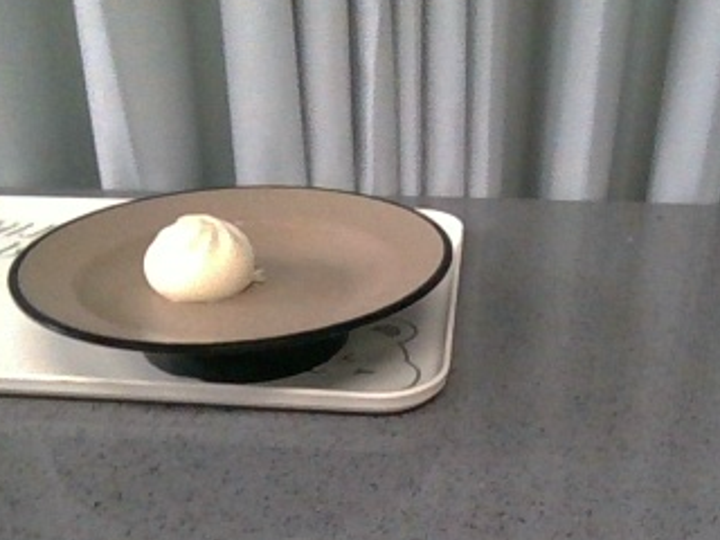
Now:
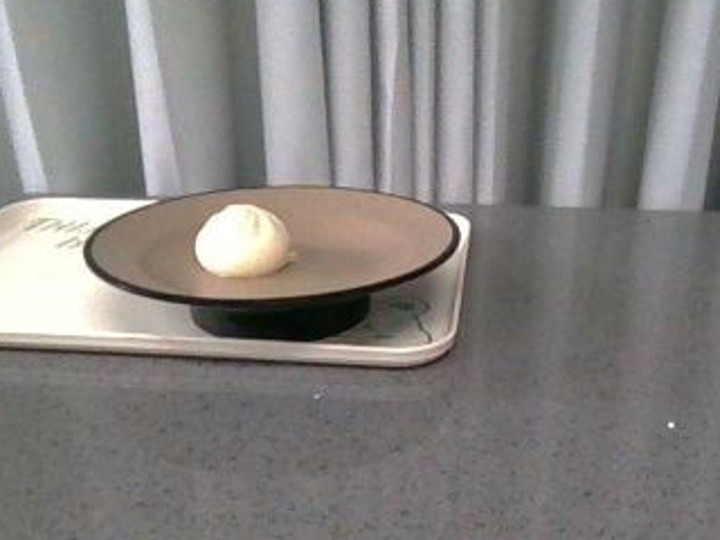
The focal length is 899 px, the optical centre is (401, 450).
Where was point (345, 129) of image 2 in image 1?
[321, 115]
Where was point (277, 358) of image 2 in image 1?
[239, 403]
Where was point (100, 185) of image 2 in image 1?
[51, 176]
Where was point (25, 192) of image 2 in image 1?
out of view
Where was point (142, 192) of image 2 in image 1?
[97, 185]
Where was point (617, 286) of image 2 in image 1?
[631, 301]
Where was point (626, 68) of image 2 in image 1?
[636, 44]
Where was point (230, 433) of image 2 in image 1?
[179, 507]
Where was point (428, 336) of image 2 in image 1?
[416, 372]
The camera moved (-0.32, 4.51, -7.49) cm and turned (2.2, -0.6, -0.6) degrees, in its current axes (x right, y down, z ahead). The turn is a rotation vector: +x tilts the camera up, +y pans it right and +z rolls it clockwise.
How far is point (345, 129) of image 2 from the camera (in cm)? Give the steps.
In image 1: (321, 115)
Lens distortion: small
With the camera's turn undone = (321, 115) rotated by (-2.2, 0.6, 0.6) degrees = (335, 153)
Parallax in y = 153 - 129 = 24 px
Pixels from centre = 153 - 450 = -297 px
Depth = (focal length · move down - pixels from centre · move ahead) / parallax = (899 · 4.51 - (-297) · (-7.49)) / 24 = (4054.49 - 2224.53) / 24 = 1829.96 / 24 = 76.2 cm
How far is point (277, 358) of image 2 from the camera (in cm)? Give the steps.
In image 1: (239, 403)
Lens distortion: small
With the camera's turn undone = (239, 403) rotated by (-2.2, 0.6, 0.6) degrees = (249, 436)
Parallax in y = 436 - 358 = 78 px
Pixels from centre = 436 - 450 = -14 px
Depth = (focal length · move down - pixels from centre · move ahead) / parallax = (899 · 4.51 - (-14) · (-7.49)) / 78 = (4054.49 - 104.86) / 78 = 3949.63 / 78 = 50.6 cm
